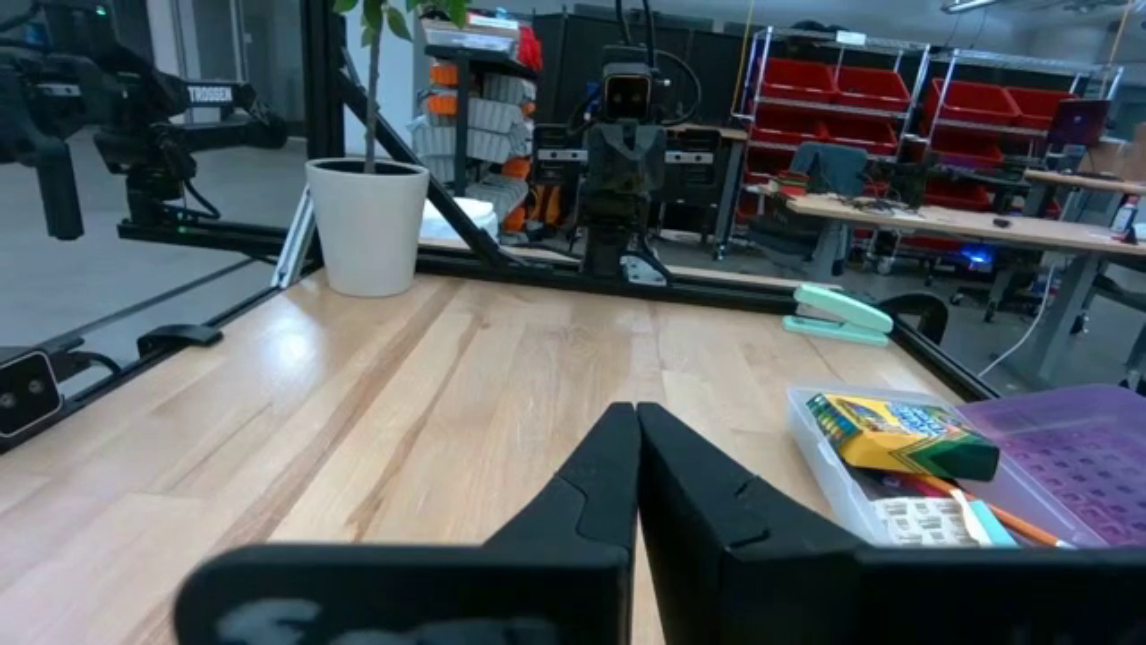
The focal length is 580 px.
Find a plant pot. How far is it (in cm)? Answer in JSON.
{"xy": [367, 205], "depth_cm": 60.2}
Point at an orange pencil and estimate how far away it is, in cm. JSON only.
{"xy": [1012, 520], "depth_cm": 34.8}
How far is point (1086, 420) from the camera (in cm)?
46.1
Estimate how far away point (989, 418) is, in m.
0.466
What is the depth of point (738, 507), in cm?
6.6
